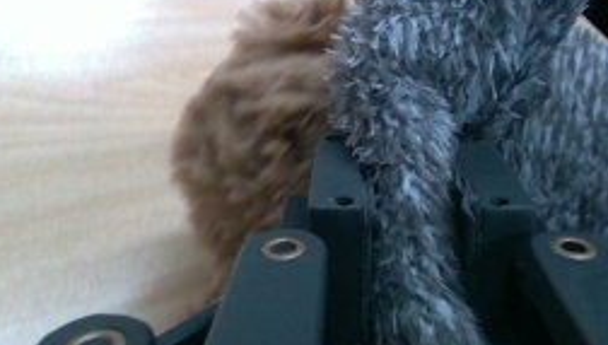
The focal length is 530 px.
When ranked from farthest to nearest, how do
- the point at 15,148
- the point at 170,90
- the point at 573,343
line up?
the point at 170,90 > the point at 15,148 > the point at 573,343

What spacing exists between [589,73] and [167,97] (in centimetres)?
19.0

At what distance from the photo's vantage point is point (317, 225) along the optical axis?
8.3 cm

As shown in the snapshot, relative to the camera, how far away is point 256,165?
0.14m

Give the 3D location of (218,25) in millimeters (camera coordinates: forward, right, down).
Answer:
(295, -46, -81)

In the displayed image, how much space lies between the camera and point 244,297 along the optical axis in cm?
6.7

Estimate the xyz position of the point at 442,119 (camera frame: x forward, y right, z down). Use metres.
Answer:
(0.096, 0.026, -0.010)

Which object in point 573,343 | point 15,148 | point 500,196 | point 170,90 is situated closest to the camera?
point 573,343

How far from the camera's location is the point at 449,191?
90mm

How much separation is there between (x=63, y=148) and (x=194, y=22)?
0.356 ft

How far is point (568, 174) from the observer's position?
0.341 feet

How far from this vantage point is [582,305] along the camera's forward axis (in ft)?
0.20

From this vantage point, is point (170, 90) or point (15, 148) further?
point (170, 90)

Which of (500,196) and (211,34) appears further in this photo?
(211,34)

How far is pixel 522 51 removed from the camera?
0.10 meters

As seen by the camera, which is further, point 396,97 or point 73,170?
point 73,170

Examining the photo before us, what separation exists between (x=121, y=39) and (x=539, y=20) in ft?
0.70

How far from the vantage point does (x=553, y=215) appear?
4.08 inches

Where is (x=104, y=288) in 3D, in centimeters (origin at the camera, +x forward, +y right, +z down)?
(18.7, -6.7, 3.9)

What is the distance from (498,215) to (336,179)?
0.03 metres

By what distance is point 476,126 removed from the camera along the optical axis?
105 mm

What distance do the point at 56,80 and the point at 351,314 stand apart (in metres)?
0.20

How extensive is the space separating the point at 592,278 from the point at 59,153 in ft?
0.66
